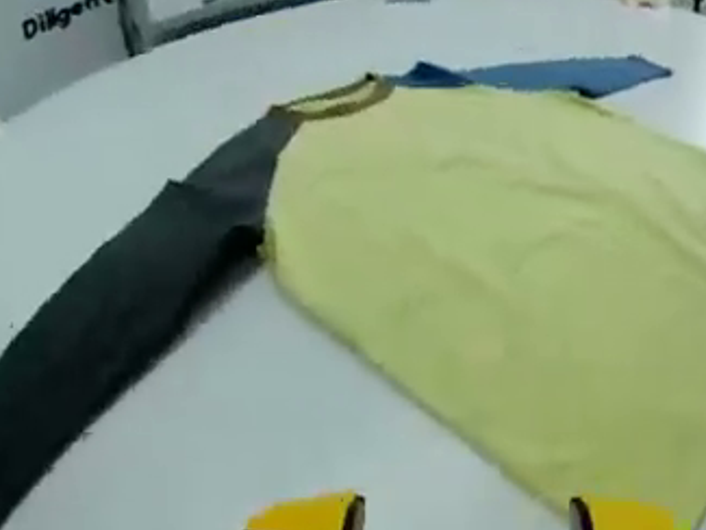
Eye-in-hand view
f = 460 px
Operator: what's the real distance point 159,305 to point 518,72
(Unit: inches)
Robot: 17.9 in
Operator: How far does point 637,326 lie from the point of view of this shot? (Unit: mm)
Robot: 189 mm
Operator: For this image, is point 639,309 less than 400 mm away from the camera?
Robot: Yep
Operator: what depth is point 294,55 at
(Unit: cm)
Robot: 62.5 cm
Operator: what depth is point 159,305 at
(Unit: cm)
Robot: 24.2 cm
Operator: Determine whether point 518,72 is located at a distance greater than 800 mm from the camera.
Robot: Nope
